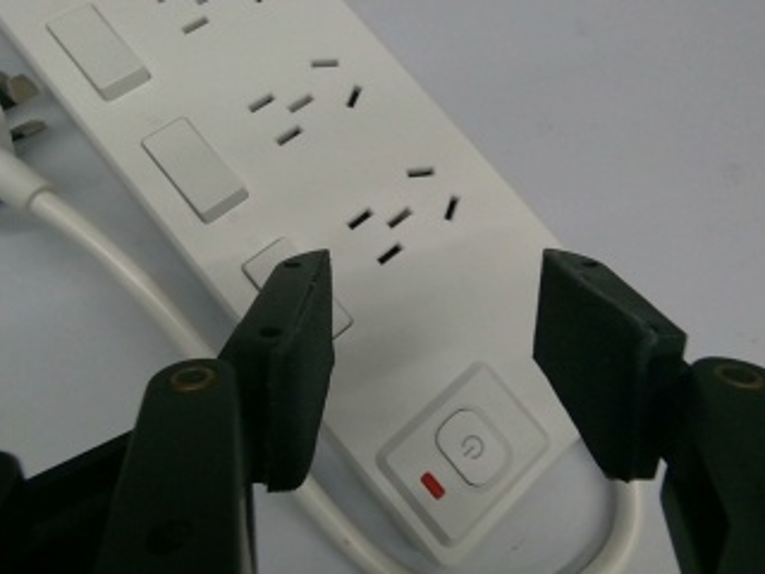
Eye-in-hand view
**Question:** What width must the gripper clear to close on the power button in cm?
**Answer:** 1.8 centimetres

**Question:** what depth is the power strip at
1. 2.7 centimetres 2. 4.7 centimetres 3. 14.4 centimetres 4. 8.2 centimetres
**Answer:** 3

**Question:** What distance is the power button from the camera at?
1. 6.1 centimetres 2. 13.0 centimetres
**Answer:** 2

